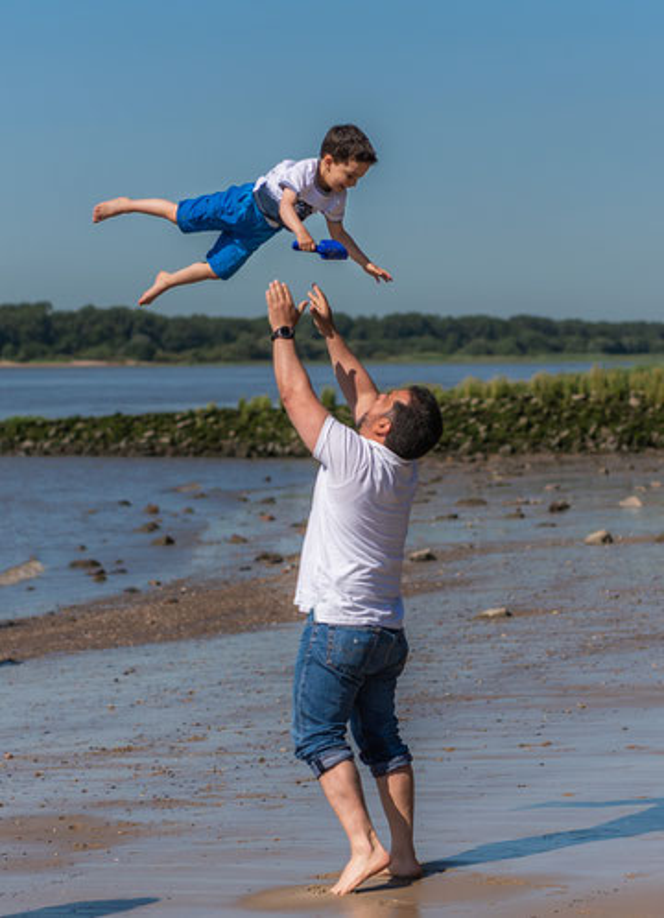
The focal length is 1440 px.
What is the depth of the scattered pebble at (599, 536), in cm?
1778.1
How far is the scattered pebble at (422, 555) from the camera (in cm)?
1807.0
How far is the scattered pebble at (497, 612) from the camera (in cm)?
1300.0
